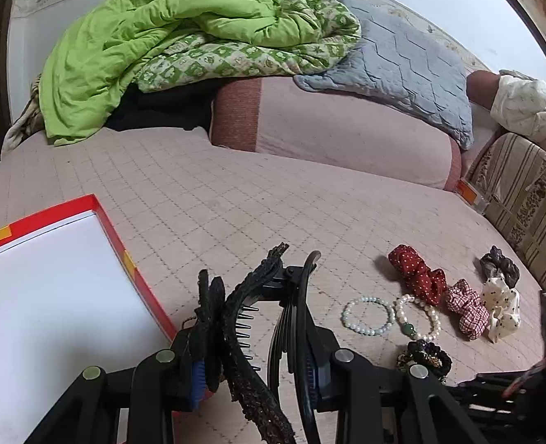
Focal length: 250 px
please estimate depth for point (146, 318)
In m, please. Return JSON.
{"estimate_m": 0.174}
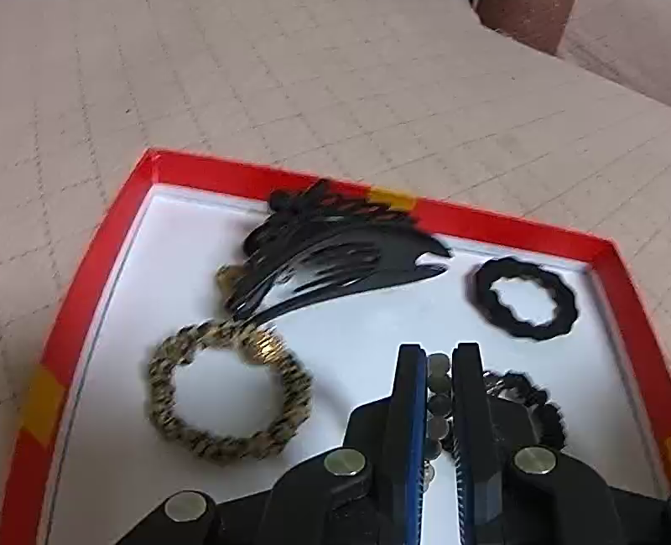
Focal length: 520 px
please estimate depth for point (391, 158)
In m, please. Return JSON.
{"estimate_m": 0.320}
